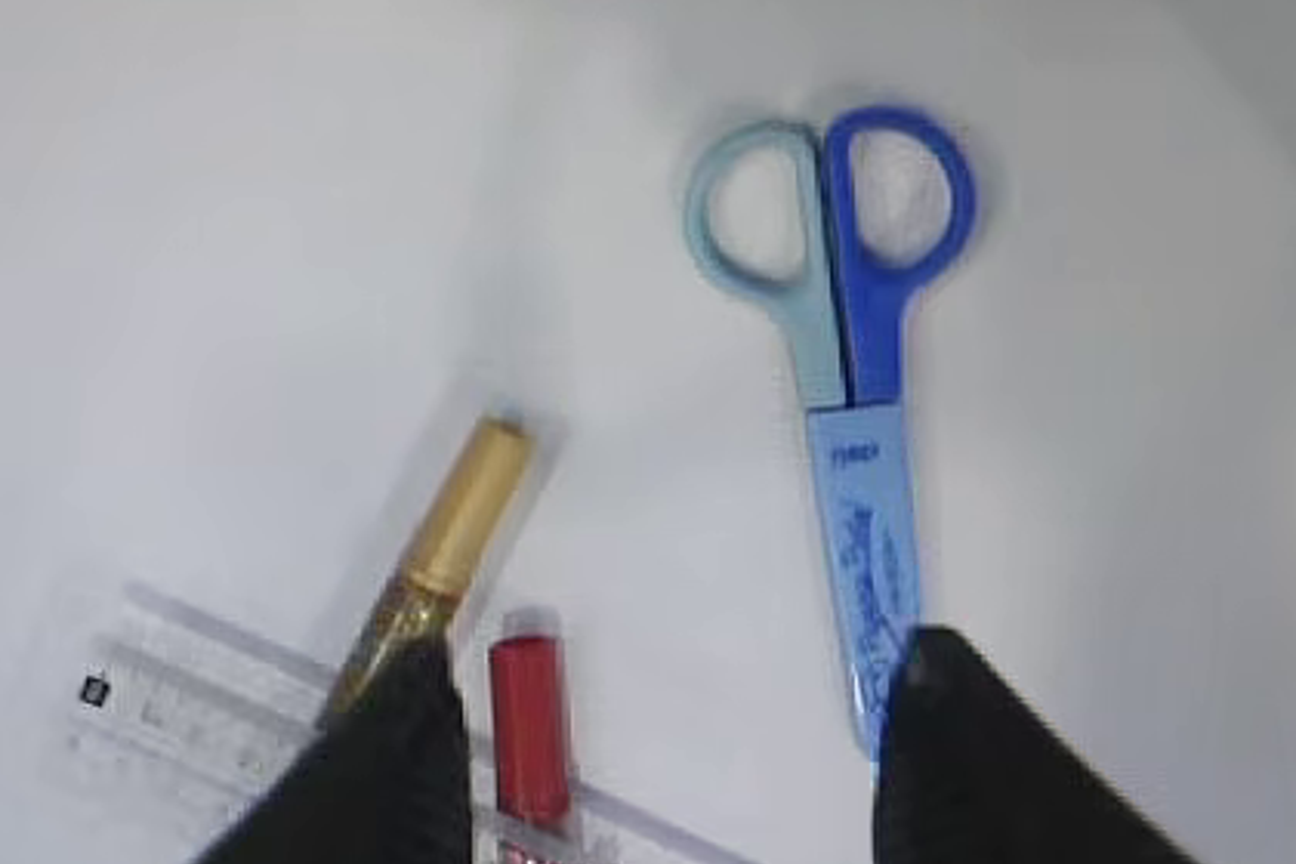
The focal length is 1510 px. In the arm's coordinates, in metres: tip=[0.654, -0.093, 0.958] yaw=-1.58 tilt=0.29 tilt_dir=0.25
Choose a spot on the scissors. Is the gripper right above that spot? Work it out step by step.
Scissors: at (840, 310)
Where the gripper would land: (713, 366)
Error right in the image ≈ 0.023 m
Error up in the image ≈ 0.011 m
Image right, in the arm's axes = (cos(yaw), sin(yaw)) = (cos(-1.58), sin(-1.58)) = (-0.009, -1.000)
Image up, in the arm's axes = (-sin(yaw), cos(yaw)) = (1.000, -0.009)
Move = error right × image right + error up × image up = 0.023 × (-0.009, -1.000) + 0.011 × (1.000, -0.009) = (0.011, -0.023) m
Target = tip + move = (0.654, -0.093) + (0.011, -0.023) = (0.665, -0.116) m
Distance to move = √(0.011² + (-0.023)²) = 0.025 m
Lined up (within 0.02 m)? 0.025 ≥ 0.02, so no
